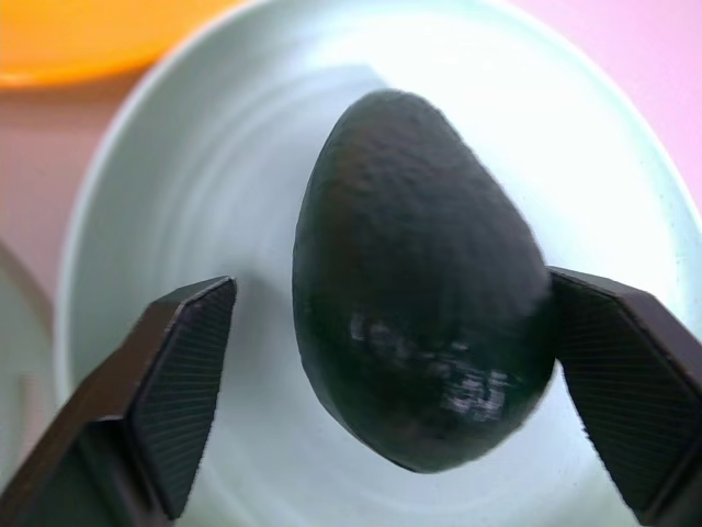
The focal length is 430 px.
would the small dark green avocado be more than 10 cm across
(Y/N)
N
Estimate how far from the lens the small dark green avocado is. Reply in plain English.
About 7.3 cm from the camera.
